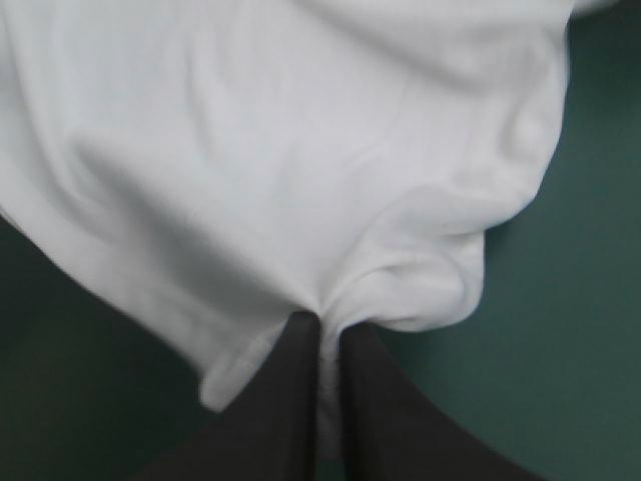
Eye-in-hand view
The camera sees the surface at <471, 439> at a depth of 7.0 centimetres.
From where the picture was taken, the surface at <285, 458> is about 6.4 centimetres away.
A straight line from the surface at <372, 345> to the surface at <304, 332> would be 1.5 centimetres long.
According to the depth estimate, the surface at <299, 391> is 8.4 centimetres from the camera.
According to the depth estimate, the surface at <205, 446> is 6.7 centimetres from the camera.
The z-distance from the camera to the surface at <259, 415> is 7.6 centimetres.
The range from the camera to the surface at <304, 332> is 10.4 centimetres.
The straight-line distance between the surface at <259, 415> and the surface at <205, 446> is 1.1 centimetres.
